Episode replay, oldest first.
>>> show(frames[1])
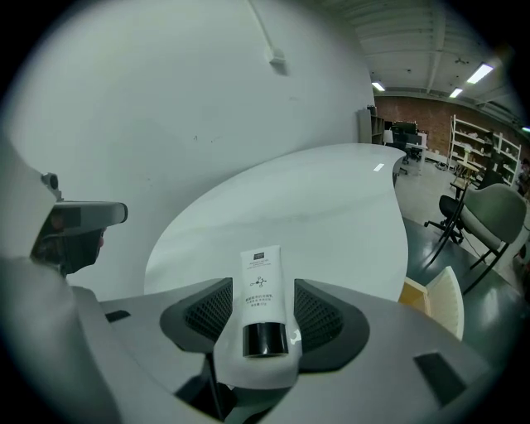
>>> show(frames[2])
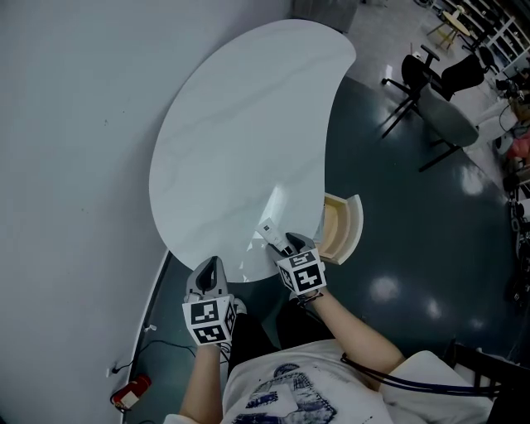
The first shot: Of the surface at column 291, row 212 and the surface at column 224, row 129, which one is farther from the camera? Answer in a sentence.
The surface at column 224, row 129 lies farther out.

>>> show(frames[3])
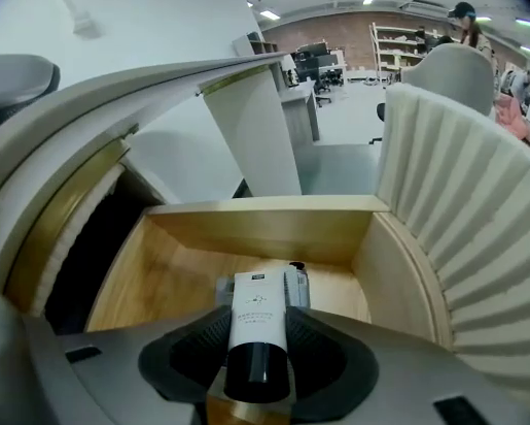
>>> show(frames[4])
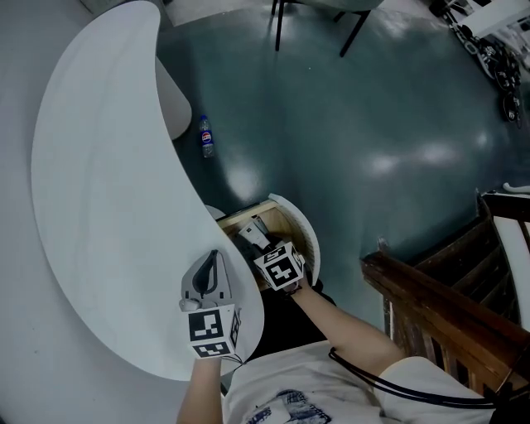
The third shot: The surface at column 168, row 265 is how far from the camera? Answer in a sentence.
The surface at column 168, row 265 sits about 21.0 cm away.

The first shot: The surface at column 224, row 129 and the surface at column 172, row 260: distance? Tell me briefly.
Estimated: 54.3 cm.

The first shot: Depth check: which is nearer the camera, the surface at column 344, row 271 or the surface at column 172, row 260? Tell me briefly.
Looks like the surface at column 344, row 271.

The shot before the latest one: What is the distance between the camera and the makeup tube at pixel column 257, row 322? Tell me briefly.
Estimated at 8.6 cm.

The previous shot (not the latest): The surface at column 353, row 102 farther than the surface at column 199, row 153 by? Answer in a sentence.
The gap is 183.3 cm.

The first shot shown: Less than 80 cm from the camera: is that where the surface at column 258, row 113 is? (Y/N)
Y

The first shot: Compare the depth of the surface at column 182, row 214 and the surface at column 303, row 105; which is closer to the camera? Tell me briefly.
Closer: the surface at column 182, row 214

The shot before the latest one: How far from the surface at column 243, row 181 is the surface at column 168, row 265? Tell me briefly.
105.5 cm or so.

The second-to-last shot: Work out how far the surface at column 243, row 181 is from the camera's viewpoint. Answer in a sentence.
Its depth is about 121.4 cm.

